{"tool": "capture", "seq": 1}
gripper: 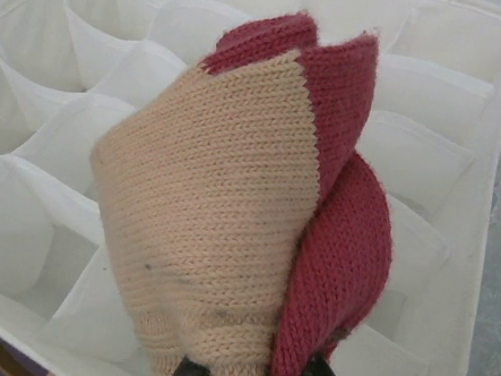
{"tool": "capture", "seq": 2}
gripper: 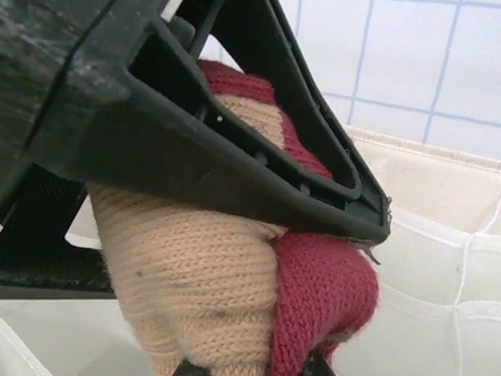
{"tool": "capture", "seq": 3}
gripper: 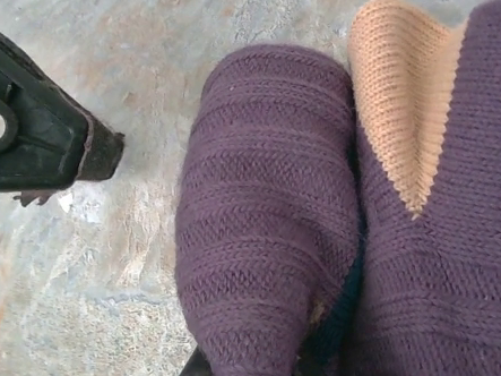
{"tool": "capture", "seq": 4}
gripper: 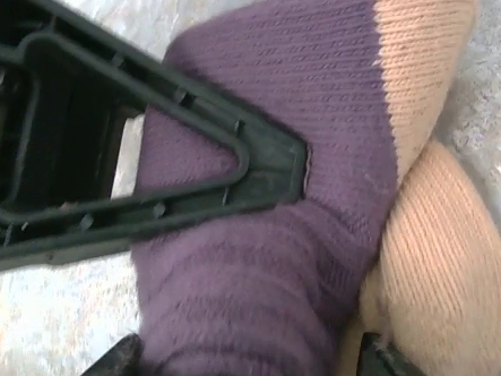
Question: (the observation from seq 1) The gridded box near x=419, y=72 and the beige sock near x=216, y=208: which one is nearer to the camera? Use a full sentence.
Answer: From the camera's viewpoint, the closer of the gridded box near x=419, y=72 and the beige sock near x=216, y=208 is the beige sock.

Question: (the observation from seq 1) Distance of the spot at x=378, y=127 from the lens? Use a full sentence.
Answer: The estimated depth of the spot at x=378, y=127 from the camera is 26.5 cm.

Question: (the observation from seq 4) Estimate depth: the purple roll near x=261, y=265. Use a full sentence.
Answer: The z-distance from the camera to the purple roll near x=261, y=265 is 8.4 cm.

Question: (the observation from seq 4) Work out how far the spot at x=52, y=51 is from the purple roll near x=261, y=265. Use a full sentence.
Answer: The direct distance between the spot at x=52, y=51 and the purple roll near x=261, y=265 works out to 6.4 cm.

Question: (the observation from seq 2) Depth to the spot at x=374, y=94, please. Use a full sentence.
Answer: The depth of the spot at x=374, y=94 is 37.6 cm.

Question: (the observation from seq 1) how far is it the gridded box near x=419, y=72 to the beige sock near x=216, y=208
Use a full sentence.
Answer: As the crow flies, the gridded box near x=419, y=72 to the beige sock near x=216, y=208 is 25.6 cm.

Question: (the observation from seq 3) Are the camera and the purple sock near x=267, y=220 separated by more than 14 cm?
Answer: No.

